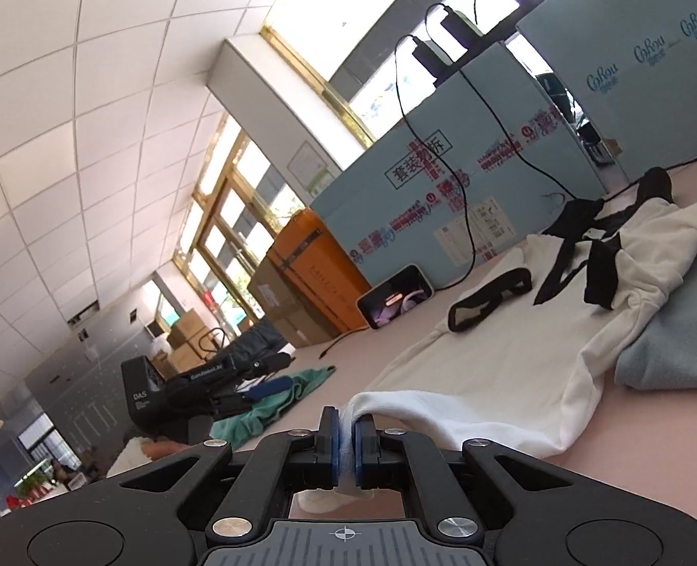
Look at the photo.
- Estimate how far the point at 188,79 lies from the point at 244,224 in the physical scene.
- 1.97 metres.
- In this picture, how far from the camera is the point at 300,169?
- 2.56 metres.
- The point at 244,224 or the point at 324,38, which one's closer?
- The point at 324,38.
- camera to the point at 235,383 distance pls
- 0.37 metres.
